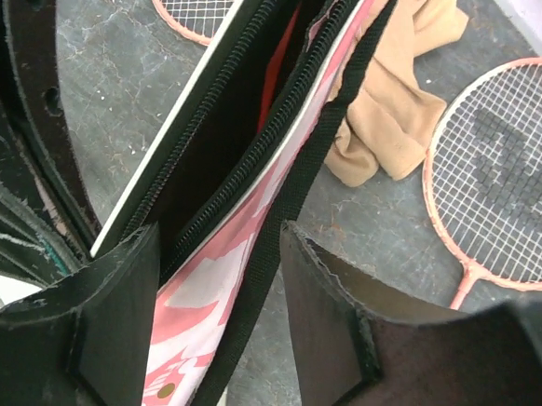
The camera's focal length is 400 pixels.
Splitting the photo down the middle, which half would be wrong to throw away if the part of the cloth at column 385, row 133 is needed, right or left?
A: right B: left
A
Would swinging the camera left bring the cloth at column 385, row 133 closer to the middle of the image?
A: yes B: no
B
